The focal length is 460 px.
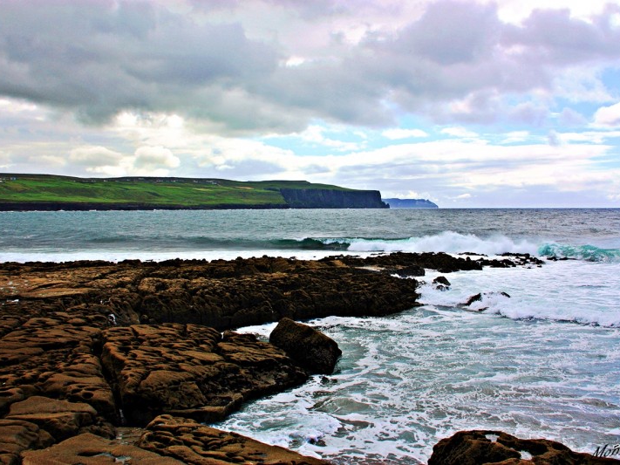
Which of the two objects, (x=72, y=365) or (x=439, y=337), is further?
(x=439, y=337)

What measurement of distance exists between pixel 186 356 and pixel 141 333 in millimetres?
1809

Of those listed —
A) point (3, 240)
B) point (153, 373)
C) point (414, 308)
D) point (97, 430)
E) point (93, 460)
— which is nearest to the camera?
point (93, 460)

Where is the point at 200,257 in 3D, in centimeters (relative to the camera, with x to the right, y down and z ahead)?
(-787, 183, 3306)

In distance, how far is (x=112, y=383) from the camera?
8315 mm

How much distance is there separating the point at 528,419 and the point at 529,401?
34.6 inches

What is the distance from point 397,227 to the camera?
73.0 m

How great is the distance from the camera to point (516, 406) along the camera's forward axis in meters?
8.73

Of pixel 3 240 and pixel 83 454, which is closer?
pixel 83 454

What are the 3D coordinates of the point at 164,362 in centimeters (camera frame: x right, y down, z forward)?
(-287, 256, 901)

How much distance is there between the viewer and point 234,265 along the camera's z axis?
21.6 meters

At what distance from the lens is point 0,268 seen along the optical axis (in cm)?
2190

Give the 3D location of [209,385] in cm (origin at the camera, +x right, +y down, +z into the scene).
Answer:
(-191, 290, 871)

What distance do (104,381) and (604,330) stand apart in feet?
47.6

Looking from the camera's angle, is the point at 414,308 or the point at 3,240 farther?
the point at 3,240

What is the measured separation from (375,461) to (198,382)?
142 inches

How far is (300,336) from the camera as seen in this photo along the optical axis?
11.2 metres

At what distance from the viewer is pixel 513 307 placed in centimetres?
1723

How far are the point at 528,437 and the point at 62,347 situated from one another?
916 centimetres

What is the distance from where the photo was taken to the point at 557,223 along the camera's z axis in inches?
3135

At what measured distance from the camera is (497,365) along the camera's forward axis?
11087 millimetres

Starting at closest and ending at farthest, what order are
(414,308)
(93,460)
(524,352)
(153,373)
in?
(93,460), (153,373), (524,352), (414,308)

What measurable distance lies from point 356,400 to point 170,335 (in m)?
4.67
